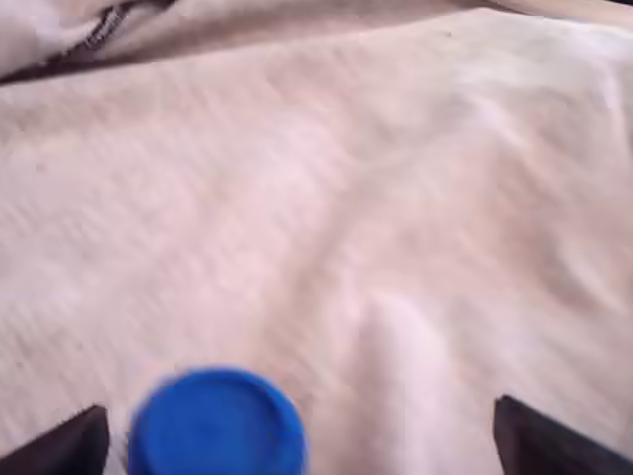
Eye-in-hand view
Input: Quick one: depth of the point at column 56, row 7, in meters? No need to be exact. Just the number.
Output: 0.27
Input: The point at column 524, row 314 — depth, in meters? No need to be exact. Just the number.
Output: 0.22
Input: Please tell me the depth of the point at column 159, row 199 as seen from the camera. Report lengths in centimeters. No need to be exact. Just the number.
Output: 23
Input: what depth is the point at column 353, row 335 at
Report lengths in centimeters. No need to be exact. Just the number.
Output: 20
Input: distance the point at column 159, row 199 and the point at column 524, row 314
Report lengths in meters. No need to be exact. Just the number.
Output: 0.13
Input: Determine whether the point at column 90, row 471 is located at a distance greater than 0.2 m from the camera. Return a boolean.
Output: False
